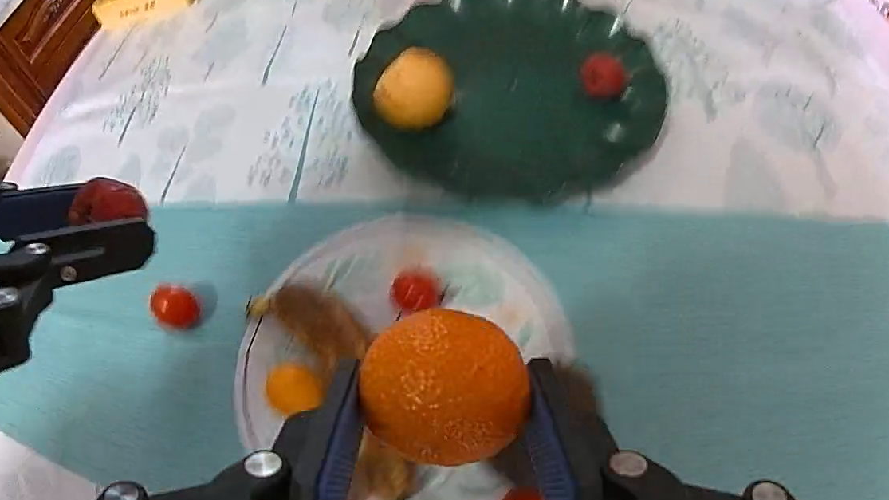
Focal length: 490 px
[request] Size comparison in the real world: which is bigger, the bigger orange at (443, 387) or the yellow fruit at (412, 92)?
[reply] the yellow fruit
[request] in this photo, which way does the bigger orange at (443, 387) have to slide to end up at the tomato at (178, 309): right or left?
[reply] left
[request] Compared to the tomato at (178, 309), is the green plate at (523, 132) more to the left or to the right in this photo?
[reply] right
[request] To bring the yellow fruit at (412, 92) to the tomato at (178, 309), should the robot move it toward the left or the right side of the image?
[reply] left
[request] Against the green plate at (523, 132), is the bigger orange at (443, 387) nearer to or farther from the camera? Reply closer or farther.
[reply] closer
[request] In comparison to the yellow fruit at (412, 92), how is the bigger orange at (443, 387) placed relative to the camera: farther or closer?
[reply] closer
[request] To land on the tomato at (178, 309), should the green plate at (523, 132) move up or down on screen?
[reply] down
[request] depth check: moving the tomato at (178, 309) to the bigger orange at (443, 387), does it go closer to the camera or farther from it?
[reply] closer
